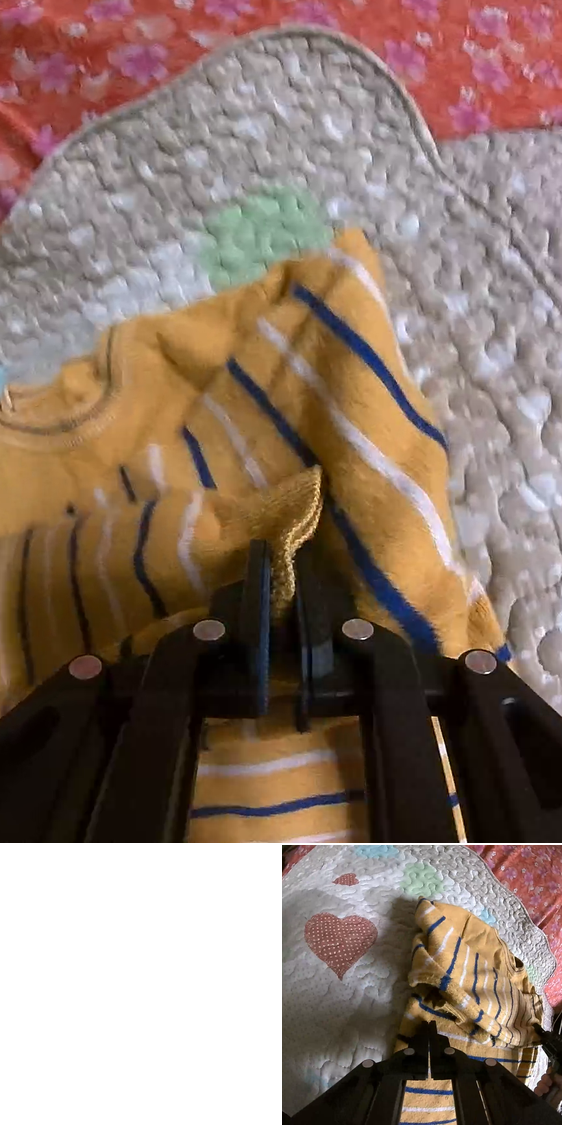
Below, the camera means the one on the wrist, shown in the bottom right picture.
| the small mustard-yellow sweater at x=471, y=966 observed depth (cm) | 16 |
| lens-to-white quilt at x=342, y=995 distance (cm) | 10 |
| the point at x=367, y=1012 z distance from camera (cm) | 11 |
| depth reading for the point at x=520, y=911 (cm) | 23 |
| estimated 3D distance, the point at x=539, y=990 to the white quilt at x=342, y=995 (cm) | 57 |
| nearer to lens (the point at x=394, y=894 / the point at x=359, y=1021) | point at x=359, y=1021 |
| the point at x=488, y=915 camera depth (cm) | 25 |
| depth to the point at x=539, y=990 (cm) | 35 |
